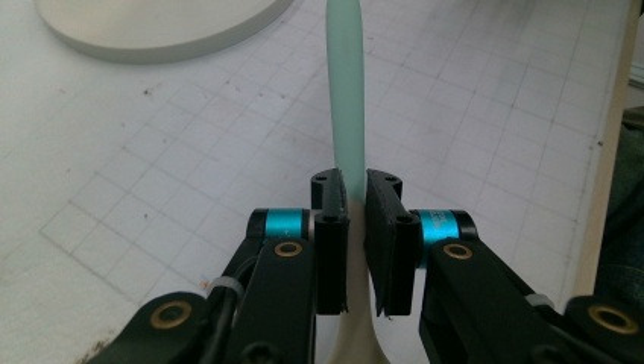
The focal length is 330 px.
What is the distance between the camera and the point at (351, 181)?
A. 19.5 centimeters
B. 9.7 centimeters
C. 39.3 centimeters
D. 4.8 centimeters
B
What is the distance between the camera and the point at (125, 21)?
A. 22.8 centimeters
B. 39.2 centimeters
A
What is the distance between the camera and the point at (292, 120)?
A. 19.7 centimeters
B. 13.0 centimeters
A
